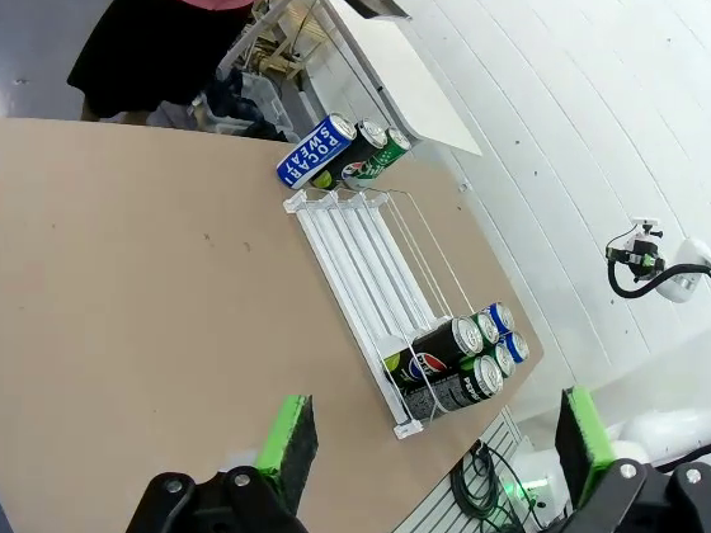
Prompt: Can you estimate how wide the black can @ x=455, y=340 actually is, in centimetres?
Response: The span of the black can @ x=455, y=340 from edge to edge is 5.3 centimetres.

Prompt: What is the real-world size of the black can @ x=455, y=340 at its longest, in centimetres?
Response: The physical length of the black can @ x=455, y=340 comes to roughly 13.1 centimetres.

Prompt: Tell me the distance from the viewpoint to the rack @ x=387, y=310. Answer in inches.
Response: The rack @ x=387, y=310 sits 28.2 inches from the camera.

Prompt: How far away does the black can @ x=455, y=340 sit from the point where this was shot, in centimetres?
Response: The distance from the camera to the black can @ x=455, y=340 is 55.5 centimetres.

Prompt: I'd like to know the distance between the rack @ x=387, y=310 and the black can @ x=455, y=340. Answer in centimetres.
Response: Straight-line distance, the rack @ x=387, y=310 to the black can @ x=455, y=340: 18.0 centimetres.

